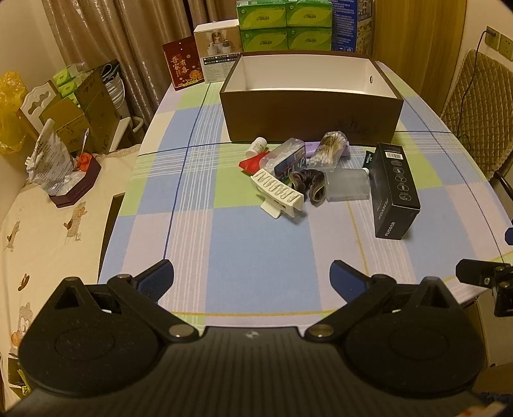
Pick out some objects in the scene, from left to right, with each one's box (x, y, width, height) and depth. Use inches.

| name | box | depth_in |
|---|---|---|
| brown open box | [40, 70, 80, 84] | 40.5 |
| red packet | [163, 36, 41, 54] | 23.8 |
| white product box | [194, 19, 48, 64] | 22.7 |
| white bottle | [207, 42, 11, 14] | 23.4 |
| brown open box | [220, 51, 183, 95] | 15.1 |
| green tissue pack | [236, 0, 50, 30] | 19.7 |
| red packet | [239, 151, 30, 24] | 16.1 |
| green tissue pack | [241, 28, 47, 24] | 22.4 |
| white bottle | [245, 137, 22, 21] | 17.4 |
| clear plastic container | [259, 138, 47, 44] | 14.5 |
| green tissue pack | [286, 0, 46, 28] | 19.3 |
| green tissue pack | [287, 27, 45, 24] | 22.0 |
| clear plastic container | [325, 166, 45, 36] | 14.0 |
| blue box | [331, 0, 43, 56] | 20.4 |
| black box | [369, 143, 51, 97] | 10.2 |

